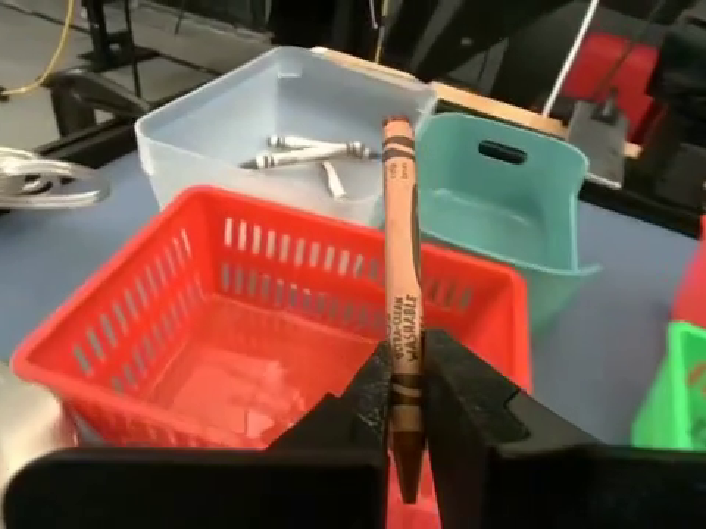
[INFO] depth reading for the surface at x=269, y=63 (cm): 34.4
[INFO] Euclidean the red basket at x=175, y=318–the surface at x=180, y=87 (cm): 250.7
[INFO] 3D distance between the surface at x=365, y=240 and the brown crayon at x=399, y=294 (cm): 9.8
